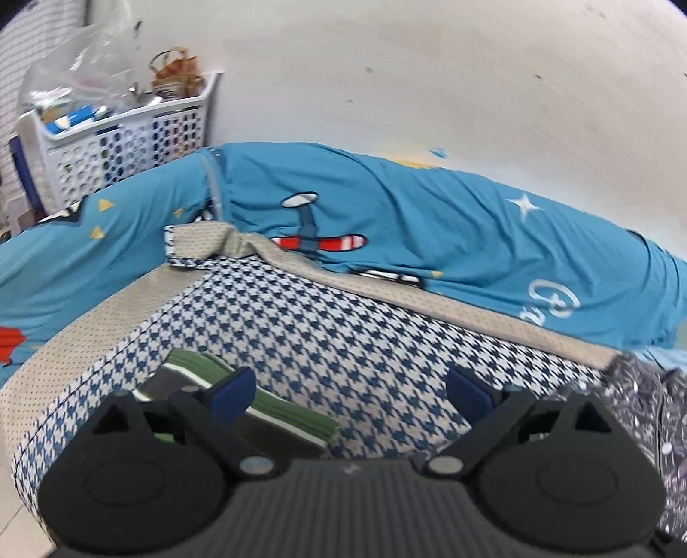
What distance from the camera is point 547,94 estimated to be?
32.7 cm

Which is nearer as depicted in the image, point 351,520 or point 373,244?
point 351,520

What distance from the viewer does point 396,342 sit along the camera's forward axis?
38.2 centimetres

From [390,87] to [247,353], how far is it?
441 millimetres

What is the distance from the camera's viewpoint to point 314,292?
1.477 feet

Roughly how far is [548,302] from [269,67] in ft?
2.034

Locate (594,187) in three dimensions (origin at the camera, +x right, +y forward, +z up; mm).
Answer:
(367, 358, 163)

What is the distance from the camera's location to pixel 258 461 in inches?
2.36

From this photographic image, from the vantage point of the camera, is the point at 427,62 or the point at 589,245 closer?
the point at 589,245

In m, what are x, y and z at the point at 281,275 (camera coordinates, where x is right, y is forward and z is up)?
(-0.106, 0.481, 0.032)

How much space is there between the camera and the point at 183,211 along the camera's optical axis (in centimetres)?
46.7

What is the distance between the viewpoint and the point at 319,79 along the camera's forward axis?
46.0 centimetres

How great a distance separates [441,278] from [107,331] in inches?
18.29

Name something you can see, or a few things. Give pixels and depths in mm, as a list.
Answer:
- checked cover (326, 326): 399 mm

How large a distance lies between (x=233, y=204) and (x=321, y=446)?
0.442m

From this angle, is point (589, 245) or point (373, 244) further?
point (373, 244)

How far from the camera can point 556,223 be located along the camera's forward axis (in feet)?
1.164

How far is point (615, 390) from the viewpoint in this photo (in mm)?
282
